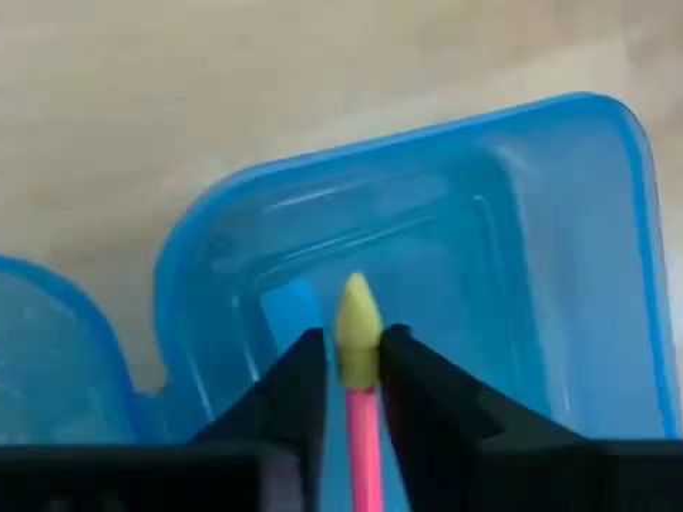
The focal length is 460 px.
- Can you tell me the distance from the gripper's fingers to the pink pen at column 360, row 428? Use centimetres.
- 2.0cm
